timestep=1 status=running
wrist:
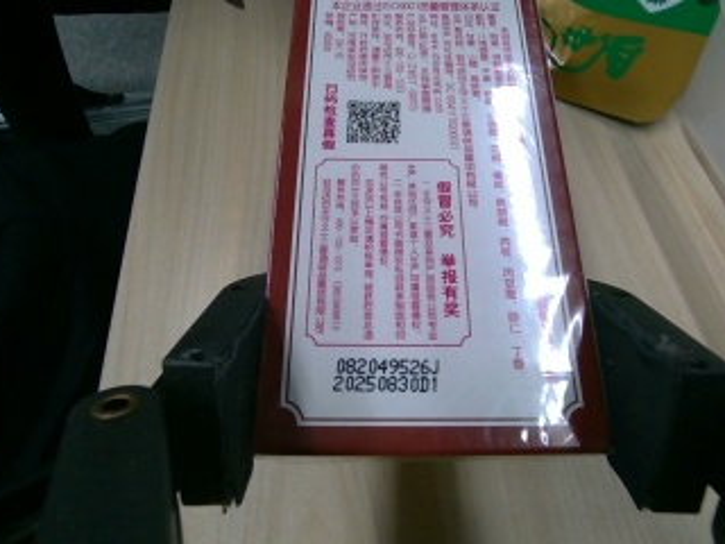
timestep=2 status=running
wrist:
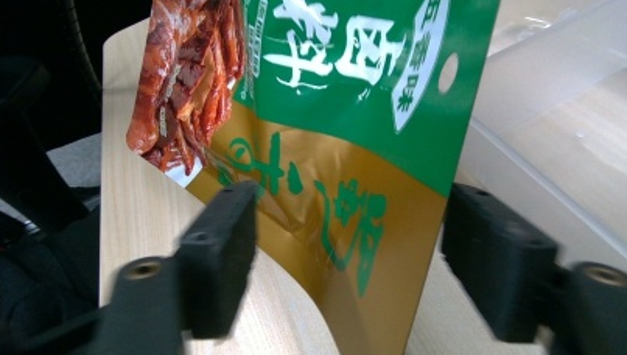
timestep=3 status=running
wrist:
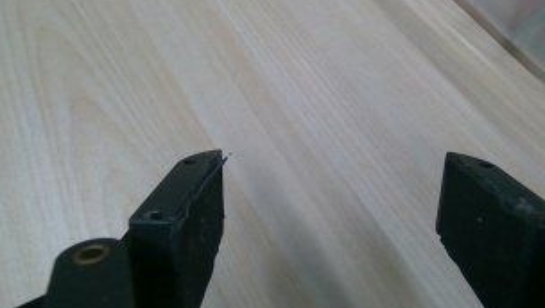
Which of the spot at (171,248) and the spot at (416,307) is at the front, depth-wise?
The spot at (171,248).
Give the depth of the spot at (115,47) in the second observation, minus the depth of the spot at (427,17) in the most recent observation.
26.3 cm.
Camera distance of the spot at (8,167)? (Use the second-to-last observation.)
39.1 cm.
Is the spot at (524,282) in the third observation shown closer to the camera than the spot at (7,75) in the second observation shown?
Yes.
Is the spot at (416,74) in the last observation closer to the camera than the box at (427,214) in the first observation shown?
No.
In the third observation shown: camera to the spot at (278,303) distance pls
12.3 cm.
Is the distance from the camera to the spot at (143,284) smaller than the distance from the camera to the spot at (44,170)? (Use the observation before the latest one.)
Yes.
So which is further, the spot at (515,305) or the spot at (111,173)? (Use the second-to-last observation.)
The spot at (111,173).
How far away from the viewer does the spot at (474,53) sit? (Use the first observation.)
9.4 cm.
